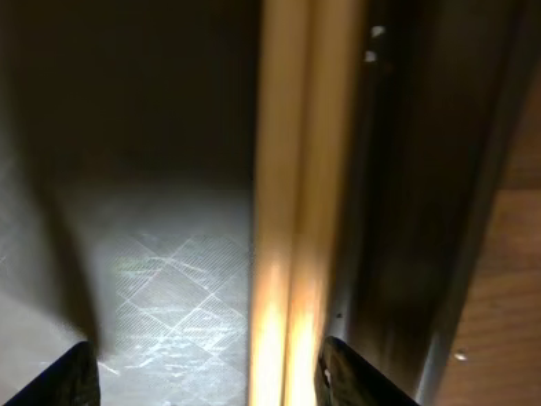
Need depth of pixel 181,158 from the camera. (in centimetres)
Estimated at 8.0 centimetres.
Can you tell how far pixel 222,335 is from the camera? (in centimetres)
Depth: 9.9 centimetres.
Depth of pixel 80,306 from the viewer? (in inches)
The depth is 3.5 inches.
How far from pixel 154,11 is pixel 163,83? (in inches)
About 0.4 inches apart.
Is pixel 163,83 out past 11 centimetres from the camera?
Nope
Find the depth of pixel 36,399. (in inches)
Estimated at 2.4 inches.
